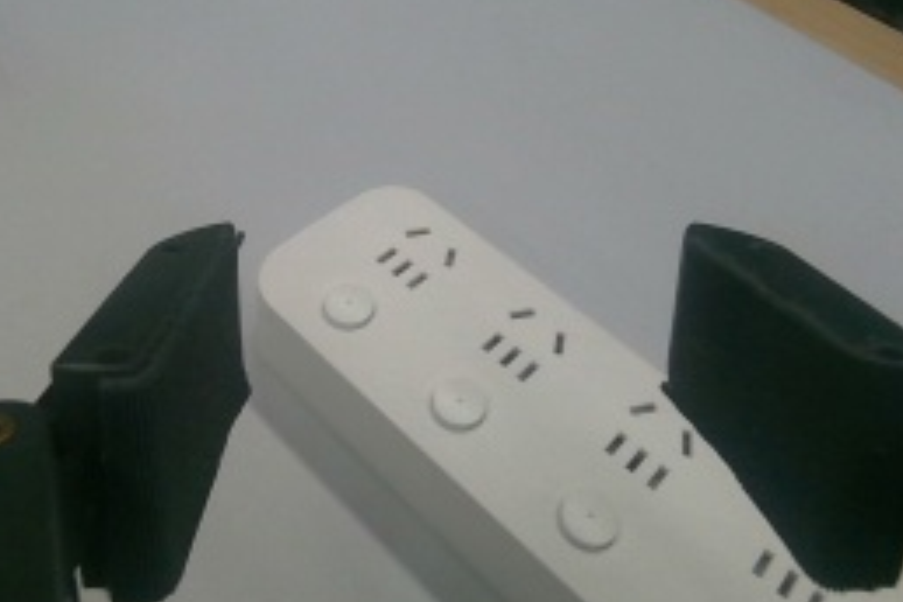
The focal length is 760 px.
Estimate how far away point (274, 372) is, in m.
0.232
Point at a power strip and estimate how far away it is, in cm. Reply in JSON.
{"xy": [509, 400], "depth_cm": 20.0}
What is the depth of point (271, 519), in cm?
20.4
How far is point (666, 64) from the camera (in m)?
0.370
